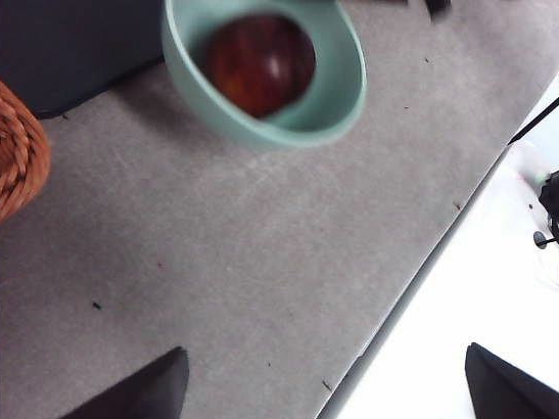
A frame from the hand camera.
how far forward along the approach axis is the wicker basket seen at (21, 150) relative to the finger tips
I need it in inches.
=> 4.6
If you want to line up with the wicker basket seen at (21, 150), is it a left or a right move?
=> left
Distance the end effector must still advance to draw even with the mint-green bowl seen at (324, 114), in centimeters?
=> 21.1
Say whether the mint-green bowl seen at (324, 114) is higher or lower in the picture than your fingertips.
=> Higher
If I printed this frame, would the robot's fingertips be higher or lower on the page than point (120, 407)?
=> Higher
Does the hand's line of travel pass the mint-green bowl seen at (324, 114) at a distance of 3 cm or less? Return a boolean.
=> False
